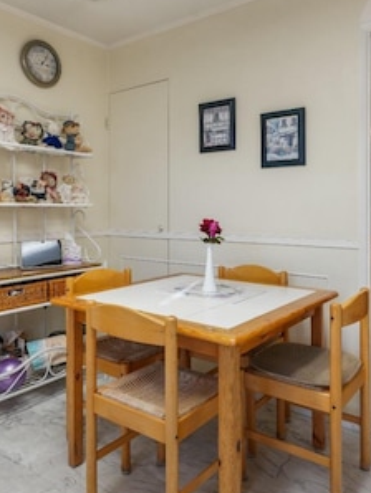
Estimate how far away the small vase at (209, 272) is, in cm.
208.2
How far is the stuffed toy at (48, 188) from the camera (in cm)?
295.1
